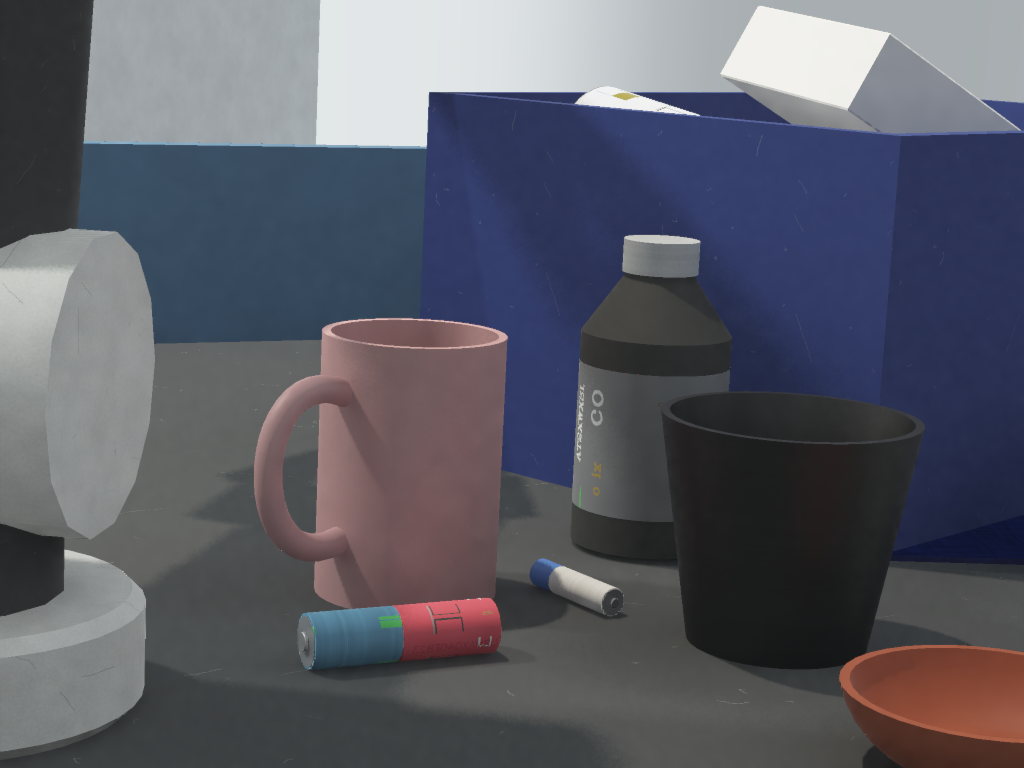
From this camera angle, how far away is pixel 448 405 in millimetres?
727

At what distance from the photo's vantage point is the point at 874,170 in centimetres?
81.5

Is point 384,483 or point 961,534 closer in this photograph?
point 384,483

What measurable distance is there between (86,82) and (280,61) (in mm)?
5322

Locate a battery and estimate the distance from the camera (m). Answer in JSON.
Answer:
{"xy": [577, 587], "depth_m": 0.756}

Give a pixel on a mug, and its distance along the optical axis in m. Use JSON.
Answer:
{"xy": [396, 462], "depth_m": 0.728}

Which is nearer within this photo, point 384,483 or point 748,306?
point 384,483

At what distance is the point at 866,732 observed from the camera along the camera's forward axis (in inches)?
23.52

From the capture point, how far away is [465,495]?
73.7 cm

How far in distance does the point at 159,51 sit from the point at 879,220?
4658mm

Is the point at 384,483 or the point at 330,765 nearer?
the point at 330,765

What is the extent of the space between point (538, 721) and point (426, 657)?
63 millimetres

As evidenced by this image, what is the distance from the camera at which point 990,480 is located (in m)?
0.897

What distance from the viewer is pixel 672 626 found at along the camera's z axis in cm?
74.0

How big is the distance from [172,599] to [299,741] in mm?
149

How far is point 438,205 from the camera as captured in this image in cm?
98.3

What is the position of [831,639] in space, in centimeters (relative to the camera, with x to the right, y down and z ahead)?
(10.6, 8.5, 69.8)

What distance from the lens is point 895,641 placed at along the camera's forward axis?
73.5cm

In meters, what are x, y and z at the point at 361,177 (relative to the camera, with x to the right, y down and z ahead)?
(-0.095, -0.131, 1.329)
